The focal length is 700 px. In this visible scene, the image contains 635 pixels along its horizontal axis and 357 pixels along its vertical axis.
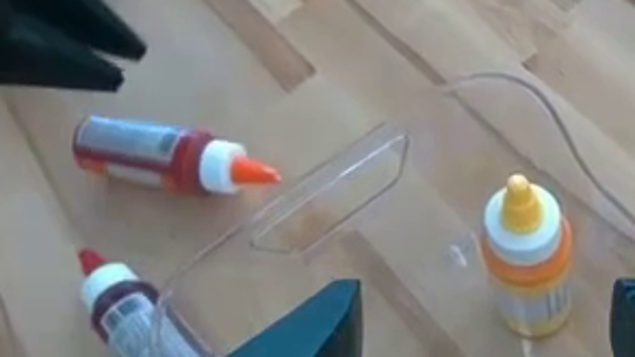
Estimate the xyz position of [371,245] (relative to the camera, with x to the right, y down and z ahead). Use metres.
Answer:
(0.029, 0.035, 0.366)

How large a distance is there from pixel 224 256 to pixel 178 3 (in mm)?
200

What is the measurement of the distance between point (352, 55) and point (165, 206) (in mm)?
141

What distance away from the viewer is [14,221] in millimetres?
448

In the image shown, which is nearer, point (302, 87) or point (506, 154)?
point (506, 154)

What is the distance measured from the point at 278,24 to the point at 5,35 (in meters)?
0.184

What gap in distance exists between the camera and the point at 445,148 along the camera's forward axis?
14.95 inches

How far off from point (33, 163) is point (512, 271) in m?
0.329

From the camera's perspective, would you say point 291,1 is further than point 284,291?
Yes

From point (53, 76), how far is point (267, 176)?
0.113 metres

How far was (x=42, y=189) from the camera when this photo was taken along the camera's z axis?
45.4 cm

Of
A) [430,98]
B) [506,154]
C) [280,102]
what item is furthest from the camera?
[280,102]

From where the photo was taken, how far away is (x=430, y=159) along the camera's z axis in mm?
380

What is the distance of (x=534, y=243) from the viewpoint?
23.6 centimetres

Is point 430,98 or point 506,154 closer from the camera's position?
point 506,154

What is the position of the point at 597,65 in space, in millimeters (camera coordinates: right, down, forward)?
(155, -63, 374)

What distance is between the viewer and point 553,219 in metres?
0.236

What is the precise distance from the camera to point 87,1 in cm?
34.5

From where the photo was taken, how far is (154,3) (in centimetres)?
50.9

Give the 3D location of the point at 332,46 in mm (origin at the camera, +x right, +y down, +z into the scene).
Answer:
(11, -81, 440)

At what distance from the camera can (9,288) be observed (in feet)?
1.394

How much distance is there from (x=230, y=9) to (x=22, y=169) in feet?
0.536

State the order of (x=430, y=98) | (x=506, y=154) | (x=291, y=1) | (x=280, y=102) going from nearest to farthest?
(x=506, y=154), (x=430, y=98), (x=280, y=102), (x=291, y=1)
